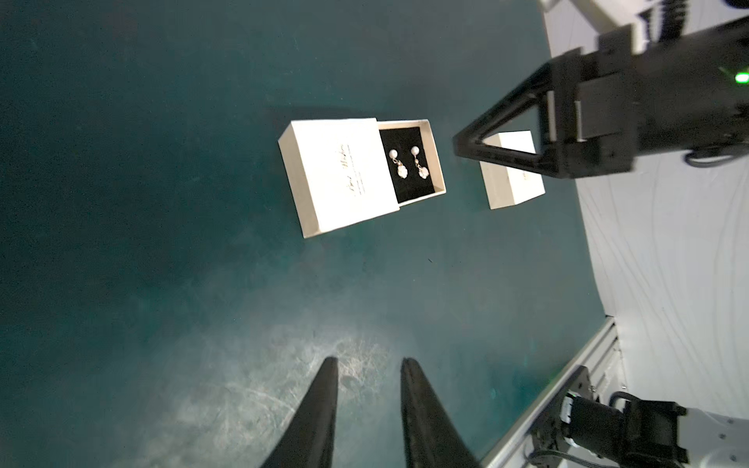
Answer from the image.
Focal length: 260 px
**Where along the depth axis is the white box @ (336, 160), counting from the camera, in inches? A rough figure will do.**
Around 8 inches

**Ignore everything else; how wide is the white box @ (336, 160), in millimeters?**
Around 76 millimeters

